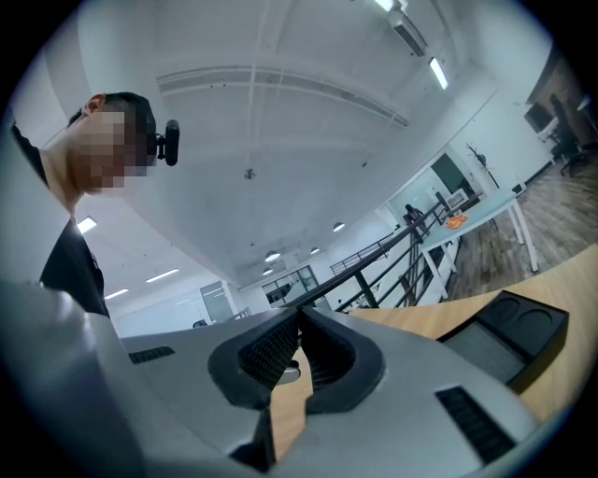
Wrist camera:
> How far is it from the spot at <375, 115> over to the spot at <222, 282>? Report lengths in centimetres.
Close to 696.8 cm.
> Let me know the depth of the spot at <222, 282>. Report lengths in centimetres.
About 473.8 cm from the camera.
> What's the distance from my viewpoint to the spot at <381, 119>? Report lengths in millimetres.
2764 mm or so.
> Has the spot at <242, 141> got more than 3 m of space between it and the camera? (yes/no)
no
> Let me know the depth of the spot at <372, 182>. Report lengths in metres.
Depth: 4.959 m.
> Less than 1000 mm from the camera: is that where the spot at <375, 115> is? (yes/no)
no
